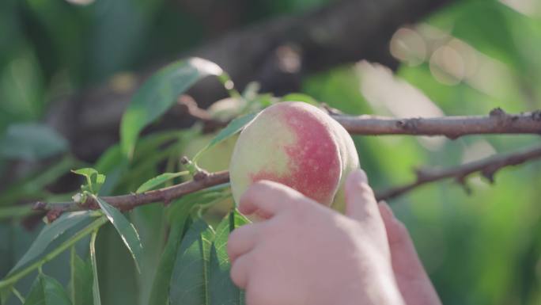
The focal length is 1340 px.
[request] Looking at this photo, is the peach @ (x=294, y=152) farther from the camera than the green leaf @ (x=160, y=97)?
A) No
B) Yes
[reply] A
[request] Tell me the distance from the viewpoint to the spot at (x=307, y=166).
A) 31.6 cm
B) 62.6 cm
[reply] B
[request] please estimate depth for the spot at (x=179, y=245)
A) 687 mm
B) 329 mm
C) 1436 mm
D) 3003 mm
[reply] A
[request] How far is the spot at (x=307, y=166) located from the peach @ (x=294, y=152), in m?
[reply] 0.009 m
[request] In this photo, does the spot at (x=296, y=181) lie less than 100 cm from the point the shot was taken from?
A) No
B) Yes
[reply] B
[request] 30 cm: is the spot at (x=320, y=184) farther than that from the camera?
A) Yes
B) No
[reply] A
